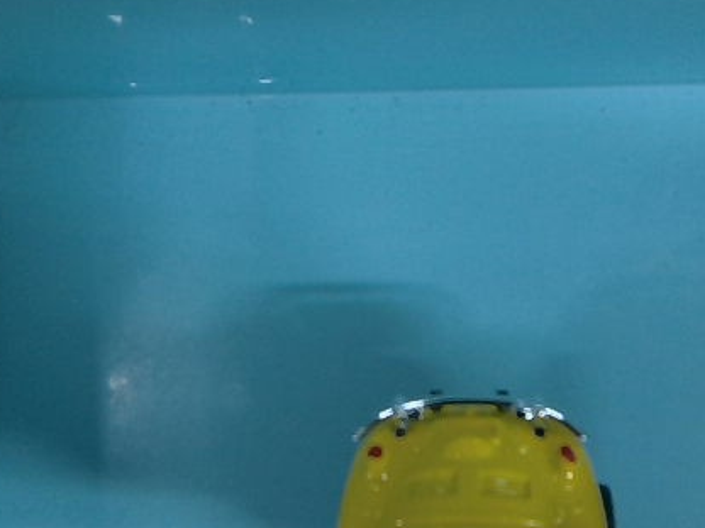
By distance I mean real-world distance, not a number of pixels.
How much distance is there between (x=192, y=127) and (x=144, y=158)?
15mm

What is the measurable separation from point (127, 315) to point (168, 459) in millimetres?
40

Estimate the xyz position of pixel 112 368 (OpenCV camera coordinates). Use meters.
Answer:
(-0.064, 0.028, 0.216)

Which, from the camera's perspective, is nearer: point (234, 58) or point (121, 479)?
point (234, 58)

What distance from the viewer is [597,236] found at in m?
0.18

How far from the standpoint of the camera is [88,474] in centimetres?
22.1

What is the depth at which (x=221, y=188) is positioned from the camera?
0.20 meters

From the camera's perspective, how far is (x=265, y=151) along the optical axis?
0.651 ft

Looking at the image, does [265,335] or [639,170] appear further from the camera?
[265,335]

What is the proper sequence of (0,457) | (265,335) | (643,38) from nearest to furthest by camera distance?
(643,38)
(265,335)
(0,457)

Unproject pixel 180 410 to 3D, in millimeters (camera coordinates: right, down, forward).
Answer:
(-45, 38, 212)

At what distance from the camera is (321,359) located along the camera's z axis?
0.20 meters

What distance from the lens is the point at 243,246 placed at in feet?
0.67

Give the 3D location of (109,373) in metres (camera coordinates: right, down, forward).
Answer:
(-0.065, 0.029, 0.216)

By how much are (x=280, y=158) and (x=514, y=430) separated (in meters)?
0.10

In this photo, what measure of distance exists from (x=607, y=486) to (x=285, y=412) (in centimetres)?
8.1

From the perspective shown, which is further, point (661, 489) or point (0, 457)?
point (0, 457)

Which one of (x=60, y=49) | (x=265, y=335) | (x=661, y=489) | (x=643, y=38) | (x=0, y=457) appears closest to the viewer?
(x=643, y=38)

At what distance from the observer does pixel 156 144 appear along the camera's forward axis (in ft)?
0.67

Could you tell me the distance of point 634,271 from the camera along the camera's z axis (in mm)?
179

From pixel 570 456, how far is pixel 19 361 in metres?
0.16

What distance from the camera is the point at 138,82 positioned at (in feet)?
0.62

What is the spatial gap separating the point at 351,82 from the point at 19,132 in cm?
9.5
